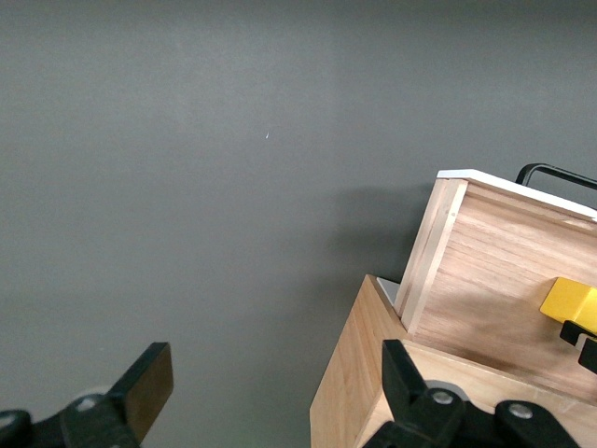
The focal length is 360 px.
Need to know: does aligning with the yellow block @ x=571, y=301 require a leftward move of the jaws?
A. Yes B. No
B
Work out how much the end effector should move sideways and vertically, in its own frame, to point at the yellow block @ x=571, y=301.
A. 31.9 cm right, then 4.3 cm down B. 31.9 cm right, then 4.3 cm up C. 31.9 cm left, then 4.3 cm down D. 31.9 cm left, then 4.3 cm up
A
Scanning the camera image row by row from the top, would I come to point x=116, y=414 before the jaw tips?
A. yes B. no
B
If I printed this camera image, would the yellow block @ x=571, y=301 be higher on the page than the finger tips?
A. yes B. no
A
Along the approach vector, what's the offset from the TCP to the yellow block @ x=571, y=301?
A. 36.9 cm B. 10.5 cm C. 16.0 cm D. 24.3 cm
D
